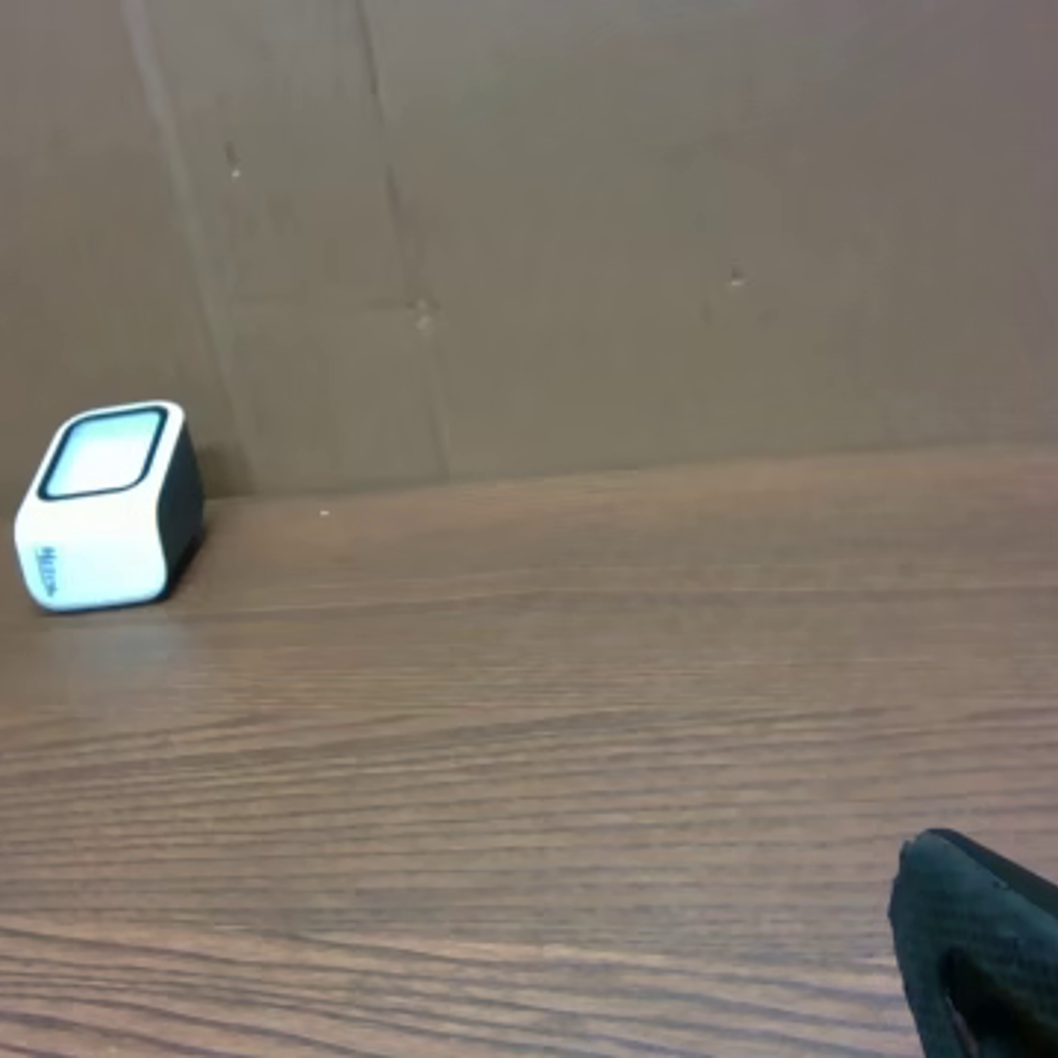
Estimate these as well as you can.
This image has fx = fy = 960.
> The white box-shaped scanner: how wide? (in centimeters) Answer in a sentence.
In reality, the white box-shaped scanner is 11.2 cm wide.
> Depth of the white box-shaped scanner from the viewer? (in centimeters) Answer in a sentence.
Relative to the camera, the white box-shaped scanner sits at a depth of 54.9 cm.
